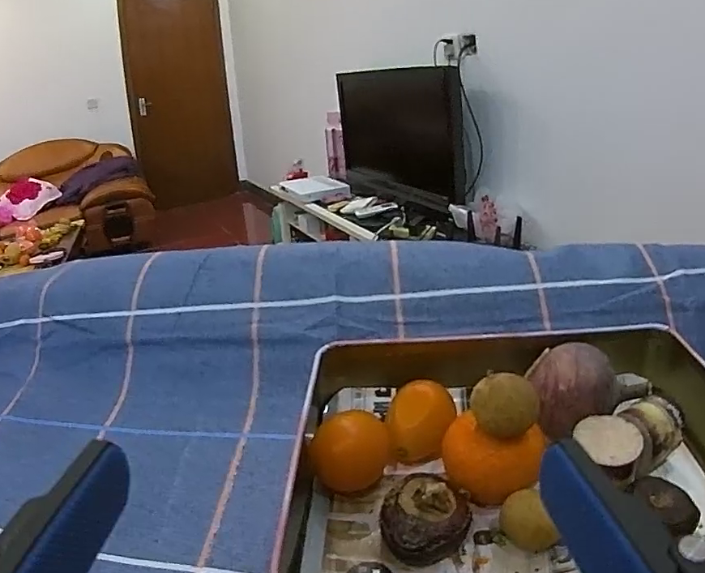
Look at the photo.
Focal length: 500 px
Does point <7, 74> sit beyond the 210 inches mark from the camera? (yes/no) no
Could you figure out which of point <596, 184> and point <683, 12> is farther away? point <596, 184>
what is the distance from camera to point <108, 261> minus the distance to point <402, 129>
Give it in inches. about -53.1 inches
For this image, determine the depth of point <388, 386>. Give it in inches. about 10.4 inches
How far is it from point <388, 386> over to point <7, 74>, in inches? about 173.0 inches
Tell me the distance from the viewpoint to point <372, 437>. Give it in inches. about 8.3 inches
